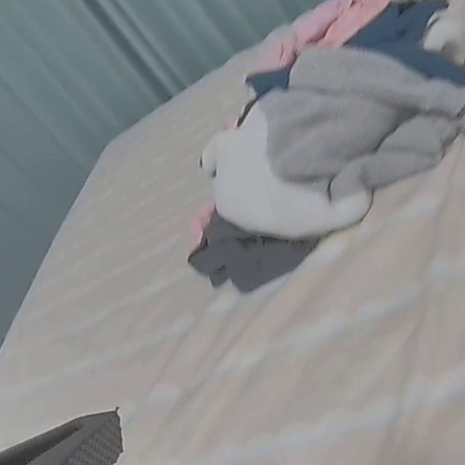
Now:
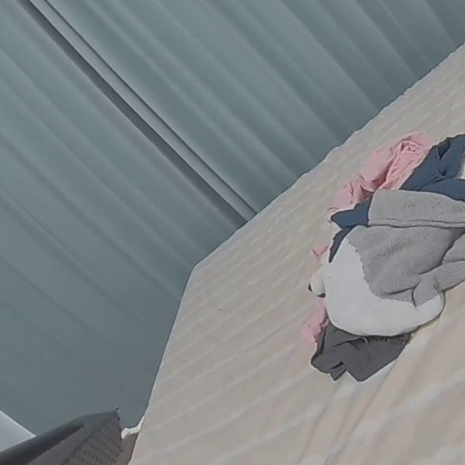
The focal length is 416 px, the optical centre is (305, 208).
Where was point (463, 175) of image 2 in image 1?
[425, 44]
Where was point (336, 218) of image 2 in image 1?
[252, 81]
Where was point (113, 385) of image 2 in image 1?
[15, 265]
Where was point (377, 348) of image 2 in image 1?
[272, 252]
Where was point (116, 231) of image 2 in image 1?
[28, 95]
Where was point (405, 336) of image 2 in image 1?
[311, 242]
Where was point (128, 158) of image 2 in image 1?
[48, 12]
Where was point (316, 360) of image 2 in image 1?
[196, 259]
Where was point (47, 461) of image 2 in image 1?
on the gripper
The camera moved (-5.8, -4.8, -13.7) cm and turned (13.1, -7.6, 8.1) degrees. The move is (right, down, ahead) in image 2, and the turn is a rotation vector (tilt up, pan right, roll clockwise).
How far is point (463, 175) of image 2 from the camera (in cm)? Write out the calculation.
Match in image 1: (425, 44)
Lens distortion: too large to triangulate
Depth: about 55.8 cm
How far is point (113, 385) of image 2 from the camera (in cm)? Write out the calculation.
Match in image 1: (15, 265)
Lens distortion: too large to triangulate
Depth: about 170.9 cm
